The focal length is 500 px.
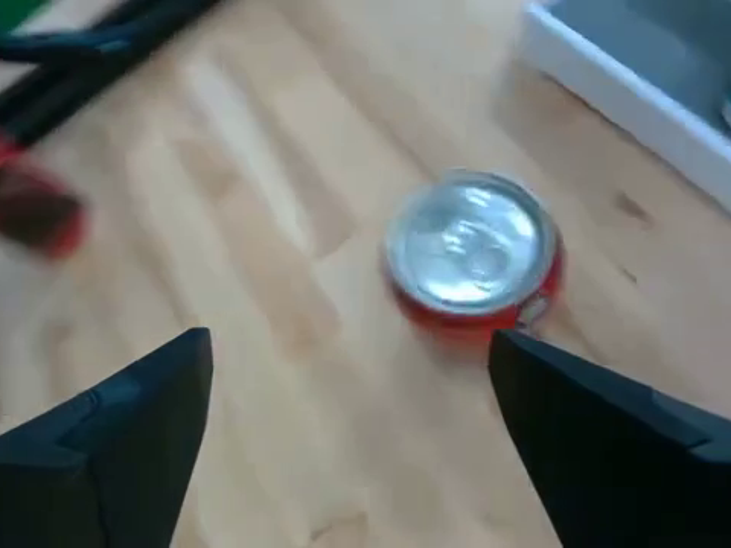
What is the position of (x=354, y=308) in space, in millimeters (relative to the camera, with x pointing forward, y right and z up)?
(308, -8, -21)

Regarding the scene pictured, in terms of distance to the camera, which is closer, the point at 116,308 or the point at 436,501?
the point at 436,501

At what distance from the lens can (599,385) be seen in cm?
8.1

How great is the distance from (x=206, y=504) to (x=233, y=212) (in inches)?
7.68

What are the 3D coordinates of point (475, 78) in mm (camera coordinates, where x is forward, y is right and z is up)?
(348, 75, 134)

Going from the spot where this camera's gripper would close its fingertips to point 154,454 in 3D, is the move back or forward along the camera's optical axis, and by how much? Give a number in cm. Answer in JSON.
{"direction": "back", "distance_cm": 3.7}

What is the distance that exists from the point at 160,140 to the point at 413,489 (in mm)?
329

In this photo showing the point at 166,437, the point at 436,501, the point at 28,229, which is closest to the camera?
the point at 166,437

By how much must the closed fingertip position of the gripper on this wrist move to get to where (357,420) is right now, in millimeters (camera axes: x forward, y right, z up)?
(173, -5, -65)

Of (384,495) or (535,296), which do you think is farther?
(384,495)

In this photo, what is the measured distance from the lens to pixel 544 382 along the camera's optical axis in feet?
0.296

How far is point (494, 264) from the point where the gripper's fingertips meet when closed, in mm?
79

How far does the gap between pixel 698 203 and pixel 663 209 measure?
0.016 m

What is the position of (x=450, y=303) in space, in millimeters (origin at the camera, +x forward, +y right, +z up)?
(171, 28, -10)

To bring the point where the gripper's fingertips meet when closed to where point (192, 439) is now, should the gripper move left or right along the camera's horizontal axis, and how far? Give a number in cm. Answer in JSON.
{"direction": "left", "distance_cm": 3.2}

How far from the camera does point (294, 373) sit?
0.302m

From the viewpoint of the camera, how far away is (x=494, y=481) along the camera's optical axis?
257mm

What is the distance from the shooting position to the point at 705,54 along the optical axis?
273mm

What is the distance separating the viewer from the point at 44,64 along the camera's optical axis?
0.396m

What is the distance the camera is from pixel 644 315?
0.885ft

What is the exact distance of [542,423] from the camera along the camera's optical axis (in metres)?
0.091

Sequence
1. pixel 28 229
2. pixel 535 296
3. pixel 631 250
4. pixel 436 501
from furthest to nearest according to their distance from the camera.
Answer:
pixel 28 229 > pixel 631 250 > pixel 436 501 > pixel 535 296

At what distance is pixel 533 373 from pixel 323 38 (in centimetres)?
37.4

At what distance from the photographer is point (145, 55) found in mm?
439

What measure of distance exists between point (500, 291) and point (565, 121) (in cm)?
19.9

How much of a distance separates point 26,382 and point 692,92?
1.505ft
